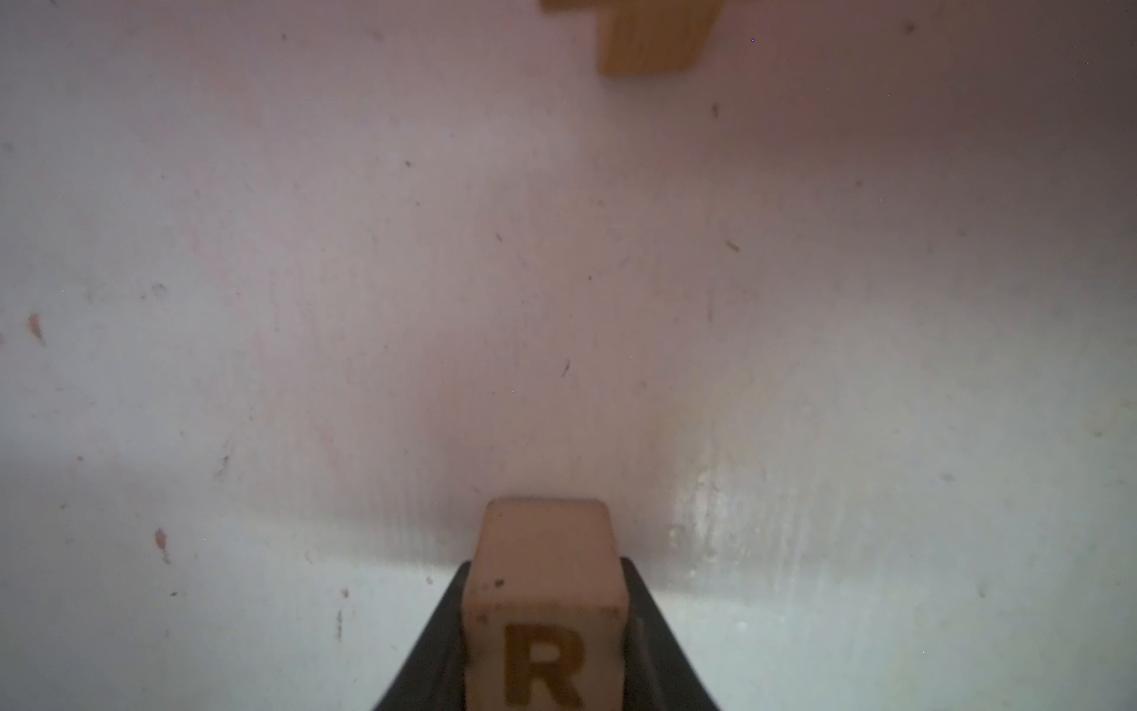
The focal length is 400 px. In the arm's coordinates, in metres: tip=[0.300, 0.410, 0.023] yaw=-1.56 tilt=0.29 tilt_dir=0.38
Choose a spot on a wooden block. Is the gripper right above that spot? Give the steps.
Wooden block: at (546, 591)
Where the gripper would land: (554, 581)
Error right in the image ≈ 0.001 m
Error up in the image ≈ 0.015 m, ignoring height (the point only appears below the landing spot because of the viewpoint)
Image right, in the arm's axes = (cos(yaw), sin(yaw)) = (cos(-1.56), sin(-1.56)) = (0.011, -1.000)
Image up, in the arm's axes = (-sin(yaw), cos(yaw)) = (1.000, 0.011)
Move = error right × image right + error up × image up = 0.001 × (0.011, -1.000) + 0.015 × (1.000, 0.011) = (0.015, -0.001) m
New position = tip + move = (0.300, 0.410) + (0.015, -0.001) = (0.315, 0.409) m
Distance to move = √(0.015² + (-0.001)²) = 0.015 m
Lined up (within 0.02 m)? 0.015 < 0.02, so yes
